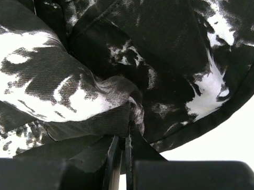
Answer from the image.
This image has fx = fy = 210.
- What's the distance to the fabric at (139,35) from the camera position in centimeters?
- 16.1 cm
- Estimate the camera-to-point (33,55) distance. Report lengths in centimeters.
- 11.8 cm
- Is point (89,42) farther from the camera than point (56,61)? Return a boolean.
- true
